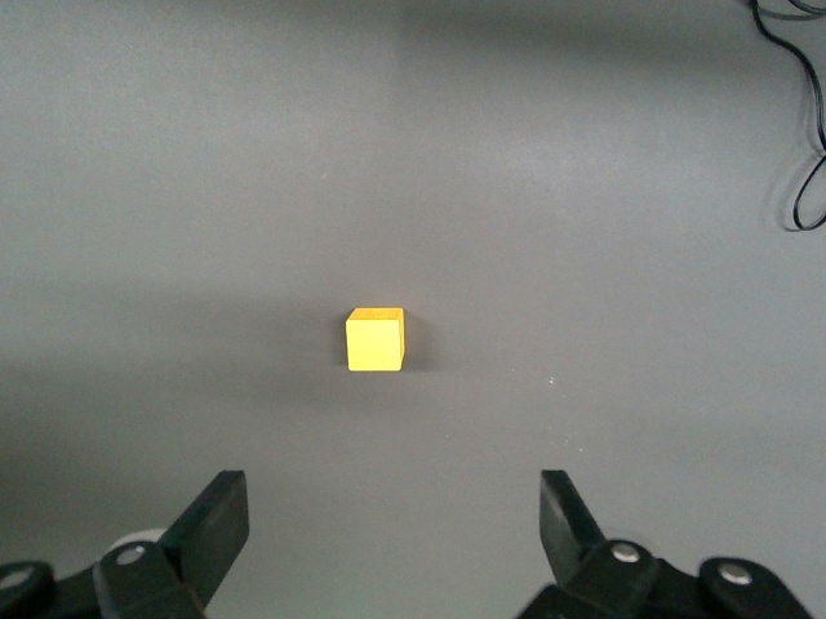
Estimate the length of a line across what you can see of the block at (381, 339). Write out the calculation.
True size ≈ 5.6 cm
Edges: (346, 339), (405, 339)
Size in the image = 405 - 346 = 59 px
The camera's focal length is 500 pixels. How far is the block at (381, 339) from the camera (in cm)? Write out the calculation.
Distance = focal length * true size / size in the image = 500 * 5.6 / 59 = 47.5 cm
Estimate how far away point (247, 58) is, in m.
0.46
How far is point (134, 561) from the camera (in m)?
0.10
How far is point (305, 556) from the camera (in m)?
0.59
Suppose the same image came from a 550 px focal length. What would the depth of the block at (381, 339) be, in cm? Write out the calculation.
Distance = focal length * true size / size in the image = 550 * 5.6 / 59 = 52.2 cm
